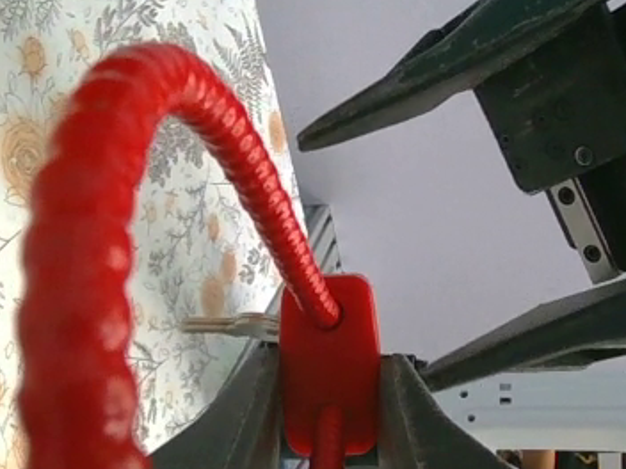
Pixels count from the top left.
Query: Looking at this photo, what's the depth of the spot at pixel (593,341)?
Result: 180mm
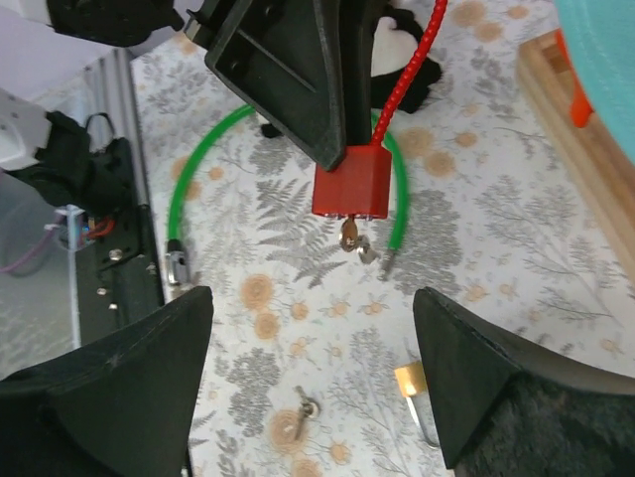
Query: Looking at this photo, what's the depth of the spot at pixel (115,317)?
Result: 519mm
